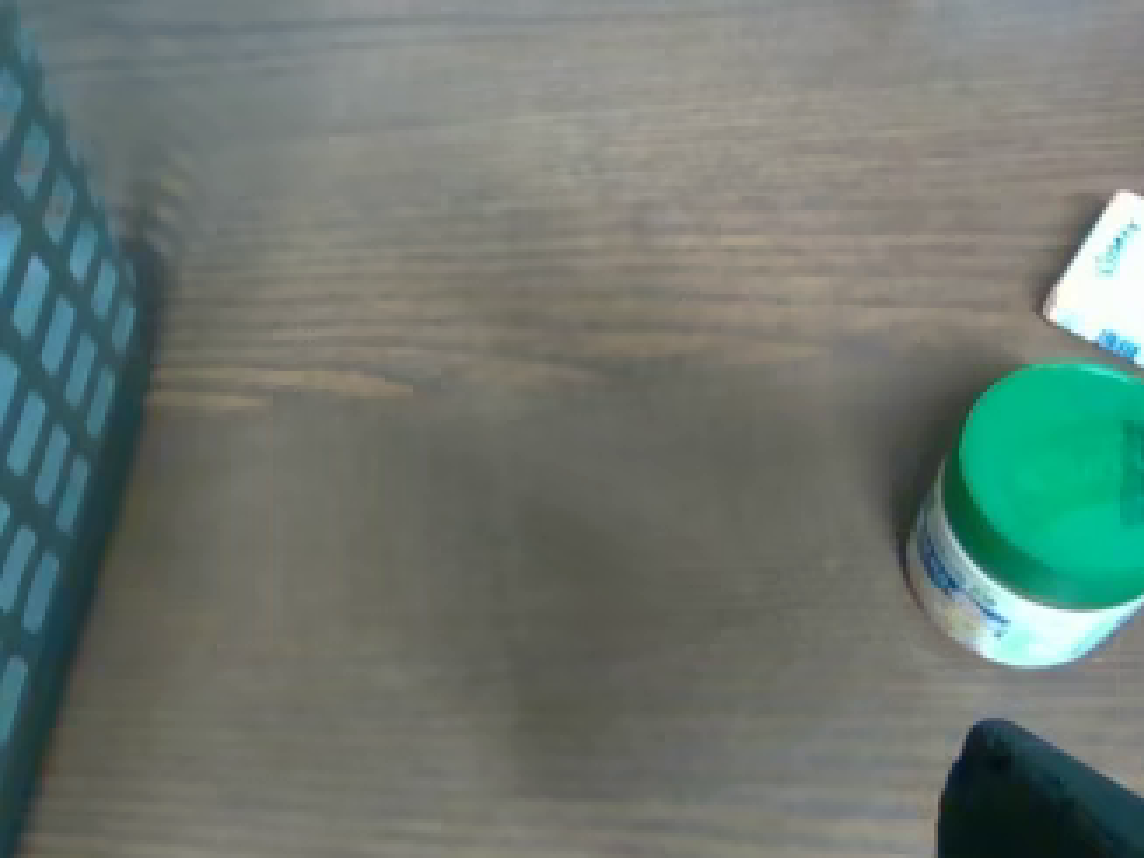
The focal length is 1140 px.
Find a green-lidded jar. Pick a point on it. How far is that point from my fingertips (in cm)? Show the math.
Where the fingertips would meet: at (440, 782), depth ~ 9.5 cm
Green-lidded jar: at (1065, 516), depth ~ 30.3 cm
Forward = object depth - fingertip depth = 30.3 - 9.5 = 20.8 cm
Right of the fingertips ~ 16.6 cm
Down from the fingertips ~ 0.3 cm
Total distance = sqrt(forward**2 + right**2 + down**2) = sqrt(20.8**2 + 16.6**2 + 0.3**2) = 26.6 cm
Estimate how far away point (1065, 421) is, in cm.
31.5
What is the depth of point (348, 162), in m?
0.518
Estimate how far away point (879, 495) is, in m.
0.400
